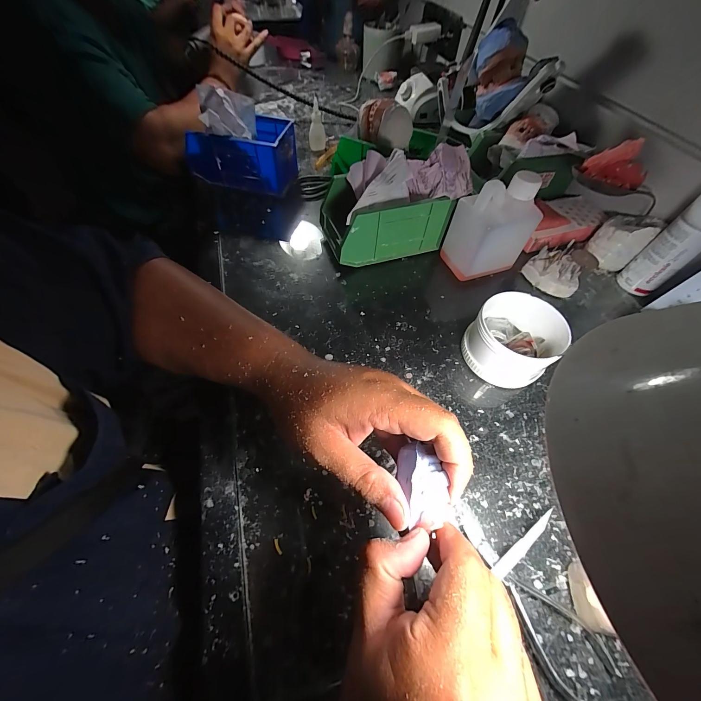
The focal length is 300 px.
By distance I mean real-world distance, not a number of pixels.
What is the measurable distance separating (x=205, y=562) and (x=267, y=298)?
29.2cm

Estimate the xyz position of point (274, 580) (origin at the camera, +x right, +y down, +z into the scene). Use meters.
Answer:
(-0.061, 0.186, 0.242)

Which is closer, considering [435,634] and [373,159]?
[435,634]

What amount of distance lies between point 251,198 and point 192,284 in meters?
0.287

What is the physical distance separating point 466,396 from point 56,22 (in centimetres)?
87.8

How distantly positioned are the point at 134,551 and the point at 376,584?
208mm

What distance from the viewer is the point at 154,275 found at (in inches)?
11.70

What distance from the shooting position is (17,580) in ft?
0.555

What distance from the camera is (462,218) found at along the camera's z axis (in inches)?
15.49

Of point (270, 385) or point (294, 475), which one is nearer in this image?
point (270, 385)

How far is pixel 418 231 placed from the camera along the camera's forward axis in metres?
0.431

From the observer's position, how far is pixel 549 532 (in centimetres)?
26.6

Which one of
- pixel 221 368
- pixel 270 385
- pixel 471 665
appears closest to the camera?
pixel 471 665

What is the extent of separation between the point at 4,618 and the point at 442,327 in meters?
0.418

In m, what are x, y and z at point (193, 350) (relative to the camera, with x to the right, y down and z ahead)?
(-0.142, 0.000, 0.270)

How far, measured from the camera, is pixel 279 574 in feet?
0.802

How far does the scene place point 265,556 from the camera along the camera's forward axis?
25.1 cm

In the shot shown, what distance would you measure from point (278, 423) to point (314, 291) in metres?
0.190

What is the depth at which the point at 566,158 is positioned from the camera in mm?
478

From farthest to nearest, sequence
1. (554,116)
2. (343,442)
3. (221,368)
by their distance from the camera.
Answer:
(554,116) > (221,368) > (343,442)

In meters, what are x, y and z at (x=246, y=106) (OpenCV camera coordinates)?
(-0.169, -0.398, 0.488)

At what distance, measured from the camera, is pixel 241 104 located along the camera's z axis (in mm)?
485
